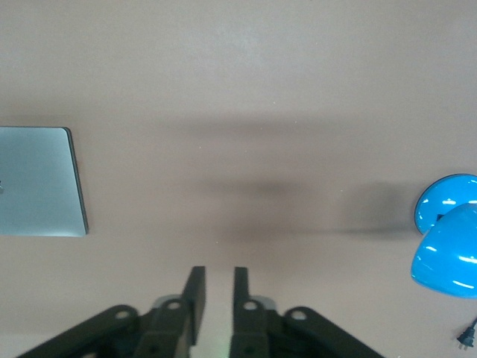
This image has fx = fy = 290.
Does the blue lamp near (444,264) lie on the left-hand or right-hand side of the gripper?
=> To center on the blue lamp near (444,264), the arm must translate right.
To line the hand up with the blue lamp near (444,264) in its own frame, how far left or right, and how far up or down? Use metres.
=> The sideways and vertical offset from the gripper's axis to the blue lamp near (444,264) is 0.24 m to the right and 0.05 m down.
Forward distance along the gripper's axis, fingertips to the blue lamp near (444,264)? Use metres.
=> The along-axis distance from the fingertips to the blue lamp near (444,264) works out to 0.15 m.
